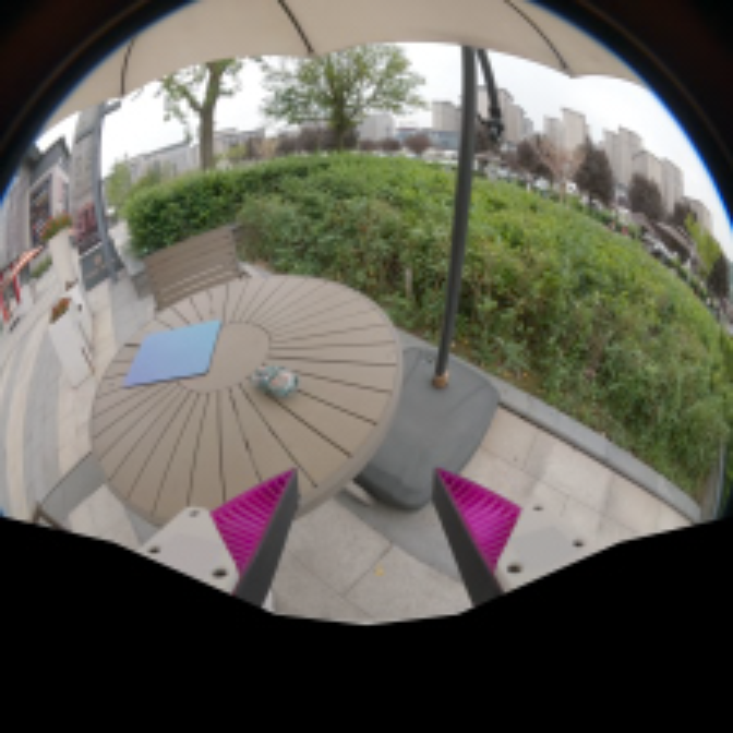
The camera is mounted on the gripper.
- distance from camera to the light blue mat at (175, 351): 597 mm.
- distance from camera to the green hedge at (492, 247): 1413 mm.
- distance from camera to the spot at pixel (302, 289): 814 mm.
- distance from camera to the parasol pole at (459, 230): 842 mm.
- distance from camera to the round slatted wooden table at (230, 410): 481 mm.
